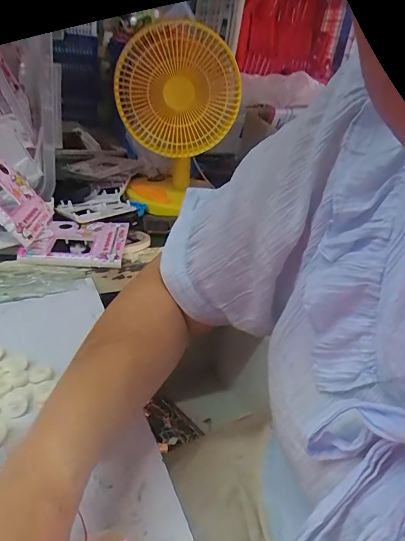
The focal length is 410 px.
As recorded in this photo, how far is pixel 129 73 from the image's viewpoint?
0.71m

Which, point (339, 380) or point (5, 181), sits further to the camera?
point (5, 181)

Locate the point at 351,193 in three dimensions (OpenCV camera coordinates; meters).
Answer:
(0.085, -0.044, 0.232)

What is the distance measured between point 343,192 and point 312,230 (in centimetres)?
4.2

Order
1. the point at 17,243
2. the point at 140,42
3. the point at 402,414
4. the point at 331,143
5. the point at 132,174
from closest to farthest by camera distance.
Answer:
the point at 402,414 → the point at 331,143 → the point at 17,243 → the point at 140,42 → the point at 132,174

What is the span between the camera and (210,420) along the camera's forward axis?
3.117ft

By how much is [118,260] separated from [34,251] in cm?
11.7

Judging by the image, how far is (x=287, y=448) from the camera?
0.30 meters

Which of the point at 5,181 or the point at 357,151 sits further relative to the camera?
the point at 5,181

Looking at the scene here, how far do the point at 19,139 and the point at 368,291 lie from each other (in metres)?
0.63

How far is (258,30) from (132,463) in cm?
209.7

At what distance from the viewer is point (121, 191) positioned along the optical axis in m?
0.79

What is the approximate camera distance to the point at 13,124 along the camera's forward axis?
66.6 centimetres

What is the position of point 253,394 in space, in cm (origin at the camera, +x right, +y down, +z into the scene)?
(12.6, 30.3, 99.7)

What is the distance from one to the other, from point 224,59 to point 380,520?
0.68 meters

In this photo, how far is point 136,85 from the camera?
670mm

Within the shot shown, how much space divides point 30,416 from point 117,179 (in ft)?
1.93

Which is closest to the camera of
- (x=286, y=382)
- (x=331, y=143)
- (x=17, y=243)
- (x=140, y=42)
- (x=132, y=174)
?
(x=331, y=143)

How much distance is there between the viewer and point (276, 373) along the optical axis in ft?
1.03

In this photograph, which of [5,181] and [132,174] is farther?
[132,174]

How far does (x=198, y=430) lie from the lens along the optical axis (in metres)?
0.94

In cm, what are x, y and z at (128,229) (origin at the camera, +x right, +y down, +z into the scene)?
(-12.1, -6.6, 66.6)

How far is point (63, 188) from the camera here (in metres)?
0.79
